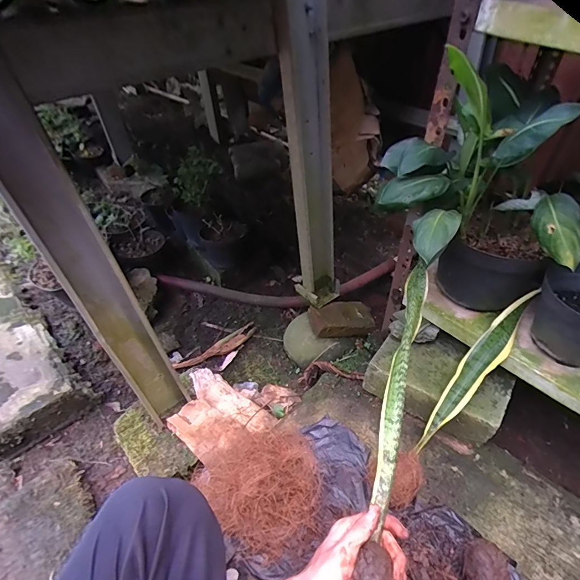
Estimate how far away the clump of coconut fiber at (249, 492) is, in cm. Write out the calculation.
Edge pixels: (237, 433), (306, 544)
Real size ≈ 21.6 cm
Size in pixels = √((306 - 237)² + (544 - 433)²) = 131 px
Focal length ≈ 370 px
Depth = focal length × real size / size in pixels = 370 × 21.6 / 131 = 61.0 cm
